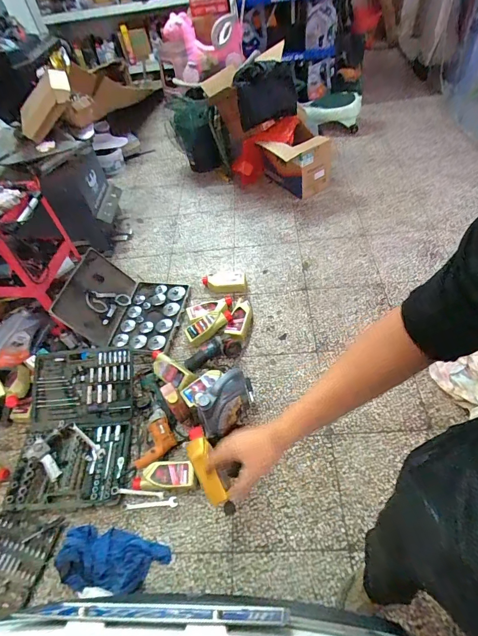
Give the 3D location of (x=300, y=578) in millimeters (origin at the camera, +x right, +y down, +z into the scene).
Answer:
(198, 841, 1169)

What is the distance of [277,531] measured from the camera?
1258 millimetres

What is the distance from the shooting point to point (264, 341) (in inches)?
68.61

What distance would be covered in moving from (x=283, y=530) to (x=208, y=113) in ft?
8.057

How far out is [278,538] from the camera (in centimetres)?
124.6

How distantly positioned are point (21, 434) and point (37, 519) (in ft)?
1.300

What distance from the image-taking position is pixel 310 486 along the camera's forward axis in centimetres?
132.7

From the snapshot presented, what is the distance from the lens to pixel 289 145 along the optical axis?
232.6 cm

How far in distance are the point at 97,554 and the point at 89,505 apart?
0.567ft

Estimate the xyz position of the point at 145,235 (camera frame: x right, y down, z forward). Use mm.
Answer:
(-616, -543, 2390)

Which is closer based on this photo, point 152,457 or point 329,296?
point 152,457

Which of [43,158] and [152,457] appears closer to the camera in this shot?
[152,457]

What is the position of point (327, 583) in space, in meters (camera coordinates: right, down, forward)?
(0.282, 0.843, 1.148)

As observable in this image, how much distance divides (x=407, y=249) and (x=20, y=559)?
223.7 centimetres

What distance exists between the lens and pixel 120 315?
1904 mm

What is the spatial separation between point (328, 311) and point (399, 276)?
1.488 ft

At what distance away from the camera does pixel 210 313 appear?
1779 mm

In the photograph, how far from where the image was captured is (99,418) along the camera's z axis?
154.8 cm

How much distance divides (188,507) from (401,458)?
813 millimetres

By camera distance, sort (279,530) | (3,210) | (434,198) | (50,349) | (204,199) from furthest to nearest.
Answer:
(204,199)
(434,198)
(50,349)
(3,210)
(279,530)

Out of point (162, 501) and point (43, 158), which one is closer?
point (162, 501)

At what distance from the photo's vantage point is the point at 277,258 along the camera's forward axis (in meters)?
2.104

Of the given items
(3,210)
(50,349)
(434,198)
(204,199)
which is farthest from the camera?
(204,199)
